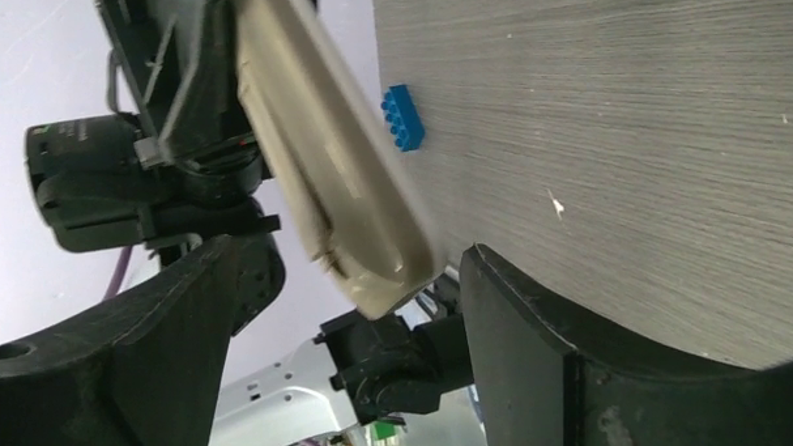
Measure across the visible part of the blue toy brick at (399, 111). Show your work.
True size: about 6.9 cm
Endpoints: (390, 88), (414, 149)
Apparent size = sqrt((414 - 390)^2 + (149 - 88)^2) = 66 px
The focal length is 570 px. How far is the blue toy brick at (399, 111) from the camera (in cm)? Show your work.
Depth = focal length * true size / apparent size = 570 * 6.9 / 66 = 59.6 cm
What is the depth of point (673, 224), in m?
0.301
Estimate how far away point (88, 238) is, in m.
0.308
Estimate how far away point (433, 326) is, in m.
0.495
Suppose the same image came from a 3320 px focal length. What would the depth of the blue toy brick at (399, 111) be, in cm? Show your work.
Depth = focal length * true size / apparent size = 3320 * 6.9 / 66 = 347.1 cm
